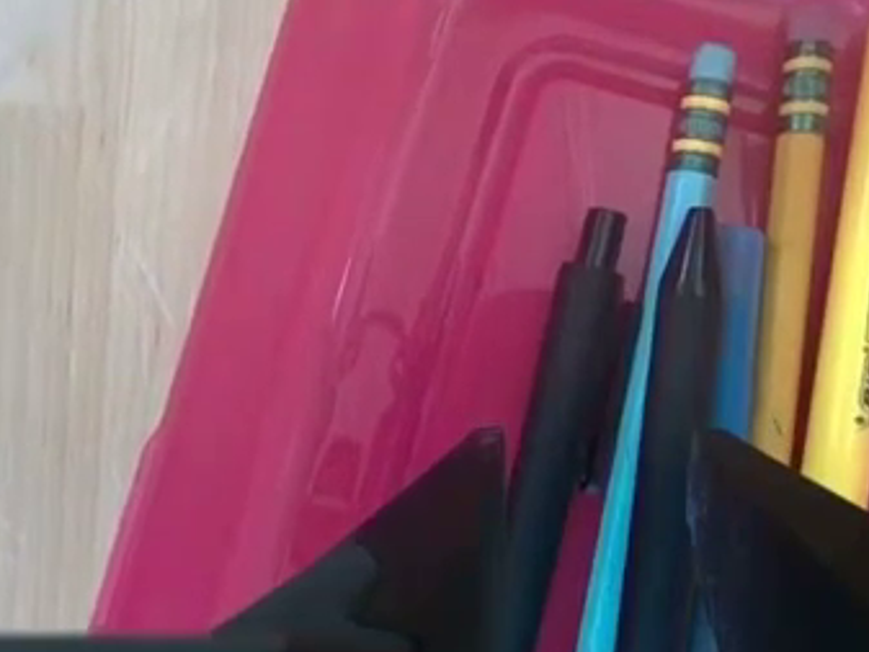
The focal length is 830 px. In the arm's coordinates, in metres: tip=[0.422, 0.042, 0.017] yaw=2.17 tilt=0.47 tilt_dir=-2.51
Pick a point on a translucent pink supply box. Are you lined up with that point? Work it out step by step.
Translucent pink supply box: at (393, 222)
Where the gripper would land: (585, 488)
Error right in the picture ≈ -0.030 m
Error up in the picture ≈ 0.042 m
Picture right, in the arm's axes = (cos(yaw), sin(yaw)) = (cos(2.17), sin(2.17)) = (-0.564, 0.826)
Picture up, in the arm's axes = (-sin(yaw), cos(yaw)) = (-0.826, -0.564)
Move = error right × picture right + error up × picture up = -0.030 × (-0.564, 0.826) + 0.042 × (-0.826, -0.564) = (-0.018, -0.048) m
New position = tip + move = (0.422, 0.042) + (-0.018, -0.048) = (0.404, -0.006) m
Distance to move = √((-0.018)² + (-0.048)²) = 0.051 m
Lined up (within 0.02 m)? 0.051 ≥ 0.02, so no
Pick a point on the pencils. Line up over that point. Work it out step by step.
Pencils: at (862, 248)
Where the gripper would land: (585, 488)
Error right in the picture ≈ 0.041 m
Error up in the picture ≈ 0.036 m
Picture right, in the arm's axes = (cos(yaw), sin(yaw)) = (cos(2.17), sin(2.17)) = (-0.564, 0.826)
Picture up, in the arm's axes = (-sin(yaw), cos(yaw)) = (-0.826, -0.564)
Move = error right × picture right + error up × picture up = 0.041 × (-0.564, 0.826) + 0.036 × (-0.826, -0.564) = (-0.053, 0.014) m
New position = tip + move = (0.422, 0.042) + (-0.053, 0.014) = (0.369, 0.056) m
Distance to move = √((-0.053)² + 0.014²) = 0.055 m
Lined up to begin with (within 0.02 m)? 0.055 ≥ 0.02, so no
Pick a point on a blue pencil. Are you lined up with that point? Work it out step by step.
Blue pencil: at (689, 171)
Where the gripper would land: (585, 488)
Error right in the picture ≈ 0.016 m
Error up in the picture ≈ 0.048 m
Picture right, in the arm's axes = (cos(yaw), sin(yaw)) = (cos(2.17), sin(2.17)) = (-0.564, 0.826)
Picture up, in the arm's axes = (-sin(yaw), cos(yaw)) = (-0.826, -0.564)
Move = error right × picture right + error up × picture up = 0.016 × (-0.564, 0.826) + 0.048 × (-0.826, -0.564) = (-0.049, -0.014) m
New position = tip + move = (0.422, 0.042) + (-0.049, -0.014) = (0.373, 0.028) m
Distance to move = √((-0.049)² + (-0.014)²) = 0.051 m
Lined up (within 0.02 m)? 0.051 ≥ 0.02, so no
